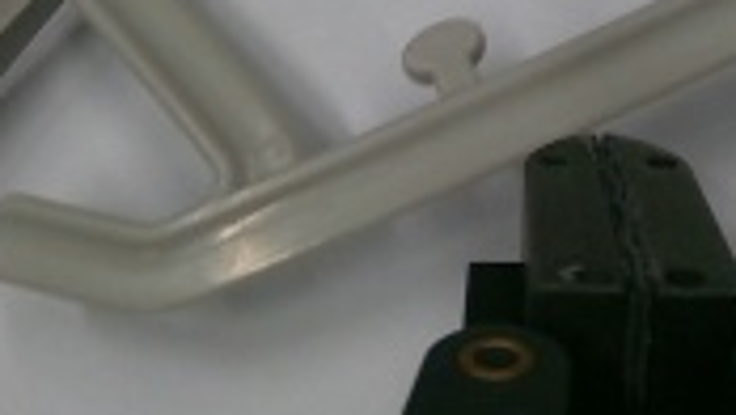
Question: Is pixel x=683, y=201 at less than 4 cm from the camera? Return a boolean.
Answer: False

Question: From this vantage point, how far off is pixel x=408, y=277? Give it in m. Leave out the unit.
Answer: 0.165

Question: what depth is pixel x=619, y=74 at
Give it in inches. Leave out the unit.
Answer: 4.5

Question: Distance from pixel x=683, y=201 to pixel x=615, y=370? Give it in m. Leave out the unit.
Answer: 0.021

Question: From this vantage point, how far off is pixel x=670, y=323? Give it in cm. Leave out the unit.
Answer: 7.3

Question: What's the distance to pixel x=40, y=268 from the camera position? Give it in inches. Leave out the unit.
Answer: 6.3

